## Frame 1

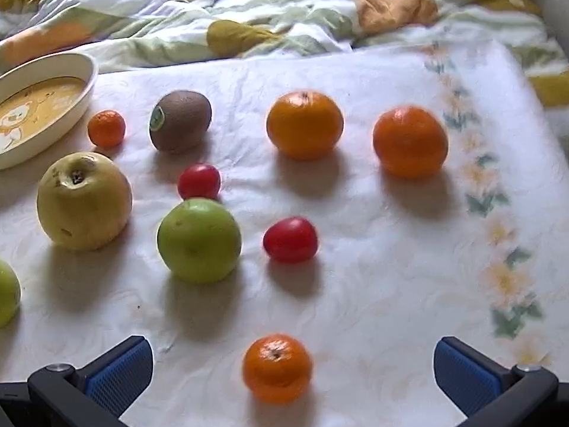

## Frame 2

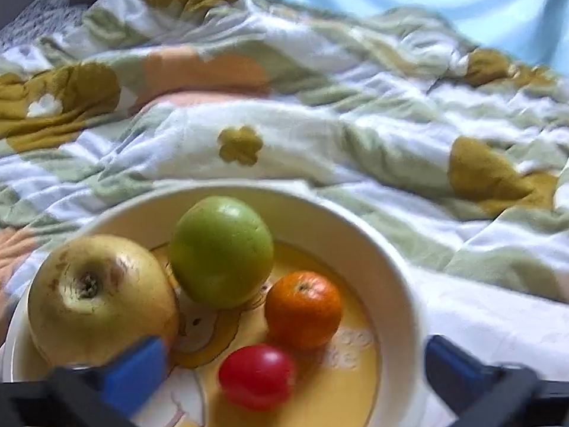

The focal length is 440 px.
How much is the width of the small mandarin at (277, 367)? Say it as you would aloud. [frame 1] three centimetres
